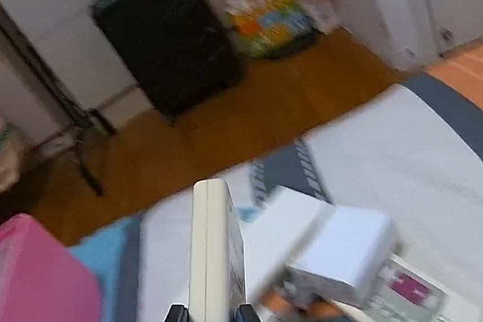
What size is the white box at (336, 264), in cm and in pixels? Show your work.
Real span ~ 6.2 cm
Opposite edges: (319, 296), (367, 209)
Span in the image = sqrt((367 - 319)**2 + (296 - 209)**2) = 99 px
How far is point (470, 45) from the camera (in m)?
1.06
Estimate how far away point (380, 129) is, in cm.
36.8
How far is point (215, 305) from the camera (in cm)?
13.3
